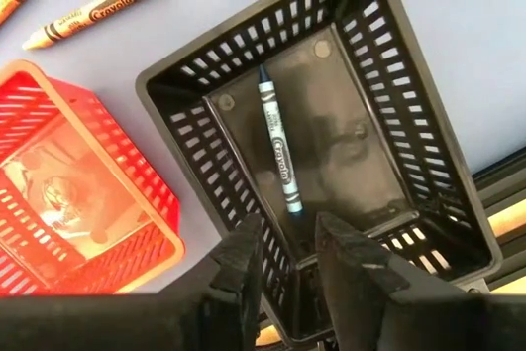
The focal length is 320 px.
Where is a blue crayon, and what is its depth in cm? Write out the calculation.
Position in the image: (277, 139)
Edges: (261, 65), (296, 214)
Apparent size = √((296 - 261)² + (214 - 65)²) = 153 px
Real size ≈ 8.7 cm
Distance from the camera = focal length × real size / apparent size = 320 × 8.7 / 153 = 18.2 cm
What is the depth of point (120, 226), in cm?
21.2
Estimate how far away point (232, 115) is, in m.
0.189
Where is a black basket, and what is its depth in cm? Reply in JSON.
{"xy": [340, 129], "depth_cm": 18.9}
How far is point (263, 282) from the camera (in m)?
0.166
